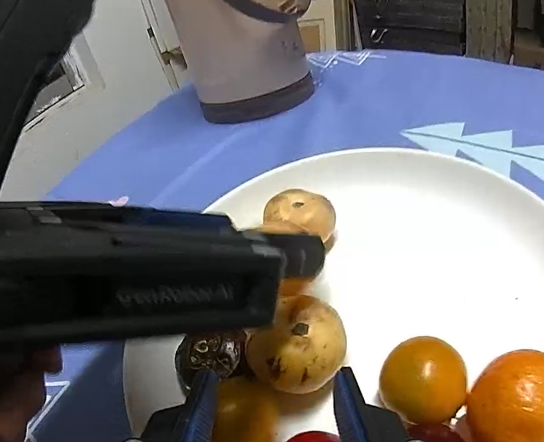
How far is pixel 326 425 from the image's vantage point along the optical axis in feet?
0.50

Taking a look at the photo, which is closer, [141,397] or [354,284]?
[141,397]

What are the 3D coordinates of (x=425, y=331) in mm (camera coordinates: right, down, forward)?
(79, 55, 178)

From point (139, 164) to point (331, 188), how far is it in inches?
10.67

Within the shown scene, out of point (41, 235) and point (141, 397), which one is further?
point (141, 397)

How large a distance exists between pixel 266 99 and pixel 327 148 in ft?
0.44

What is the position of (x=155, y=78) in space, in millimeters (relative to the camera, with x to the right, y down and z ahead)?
(-473, -607, 1446)

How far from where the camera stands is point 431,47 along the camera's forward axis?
116.3 centimetres

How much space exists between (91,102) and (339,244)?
52.97 inches

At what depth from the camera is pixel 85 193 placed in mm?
422

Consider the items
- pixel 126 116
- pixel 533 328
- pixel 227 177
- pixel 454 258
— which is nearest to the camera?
pixel 533 328

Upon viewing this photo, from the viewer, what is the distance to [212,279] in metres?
0.09

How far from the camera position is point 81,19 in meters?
0.07

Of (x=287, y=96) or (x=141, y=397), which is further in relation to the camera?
(x=287, y=96)

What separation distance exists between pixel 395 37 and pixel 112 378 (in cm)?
138.2

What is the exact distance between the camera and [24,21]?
6.1 centimetres

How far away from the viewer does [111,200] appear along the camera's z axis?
1.274 feet

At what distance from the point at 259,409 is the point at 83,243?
10.3 centimetres

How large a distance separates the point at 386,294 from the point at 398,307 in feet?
0.04

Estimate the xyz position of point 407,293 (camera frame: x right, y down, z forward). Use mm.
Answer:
(76, 39, 199)

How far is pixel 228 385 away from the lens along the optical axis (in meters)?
0.14

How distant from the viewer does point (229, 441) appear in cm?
12.9

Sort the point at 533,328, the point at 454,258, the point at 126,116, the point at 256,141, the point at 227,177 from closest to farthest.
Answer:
the point at 533,328 → the point at 454,258 → the point at 227,177 → the point at 256,141 → the point at 126,116
